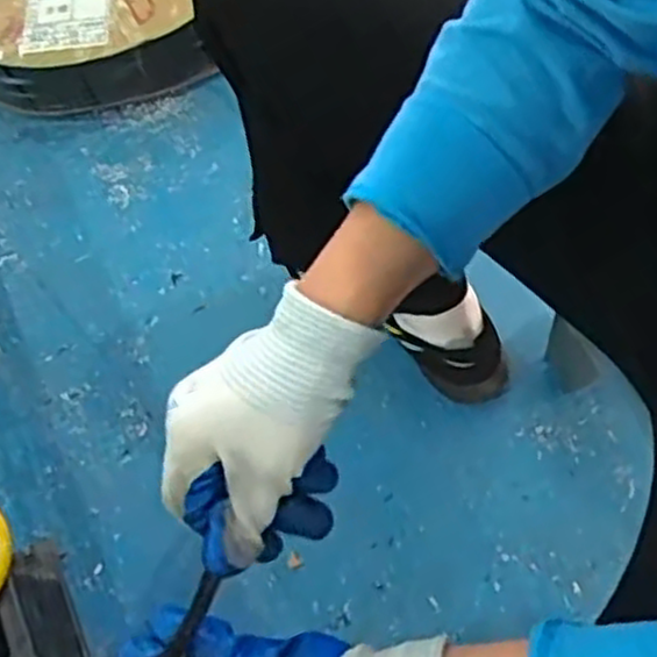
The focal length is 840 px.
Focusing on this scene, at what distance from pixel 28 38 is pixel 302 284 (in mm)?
690

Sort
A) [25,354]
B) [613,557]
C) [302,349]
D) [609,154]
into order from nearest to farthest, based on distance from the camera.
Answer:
[302,349]
[609,154]
[613,557]
[25,354]

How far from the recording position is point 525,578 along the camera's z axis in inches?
30.06

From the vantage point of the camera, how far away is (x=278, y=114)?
22.38 inches

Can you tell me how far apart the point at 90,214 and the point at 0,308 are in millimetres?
140

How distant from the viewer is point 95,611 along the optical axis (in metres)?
0.800

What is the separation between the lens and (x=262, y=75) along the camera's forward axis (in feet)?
1.783

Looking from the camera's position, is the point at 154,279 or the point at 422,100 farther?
the point at 154,279

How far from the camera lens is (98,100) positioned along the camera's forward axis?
3.286 ft

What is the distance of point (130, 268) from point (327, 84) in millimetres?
438

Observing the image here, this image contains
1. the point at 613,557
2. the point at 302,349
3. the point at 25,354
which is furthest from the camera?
the point at 25,354

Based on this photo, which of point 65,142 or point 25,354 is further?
point 65,142

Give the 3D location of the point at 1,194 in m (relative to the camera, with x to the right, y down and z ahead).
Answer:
(-0.378, -0.159, 0.990)

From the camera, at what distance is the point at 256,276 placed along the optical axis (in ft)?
2.960

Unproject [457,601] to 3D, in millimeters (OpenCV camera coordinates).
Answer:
(115, 237, 766)

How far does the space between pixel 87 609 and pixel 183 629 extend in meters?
0.419

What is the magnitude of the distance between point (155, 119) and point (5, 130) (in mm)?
187

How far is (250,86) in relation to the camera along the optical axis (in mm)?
546

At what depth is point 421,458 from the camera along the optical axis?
32.12 inches

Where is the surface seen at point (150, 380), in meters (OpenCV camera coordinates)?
(-0.180, 0.050, 0.880)

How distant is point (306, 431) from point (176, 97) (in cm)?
72.6

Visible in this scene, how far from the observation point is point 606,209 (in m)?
0.500
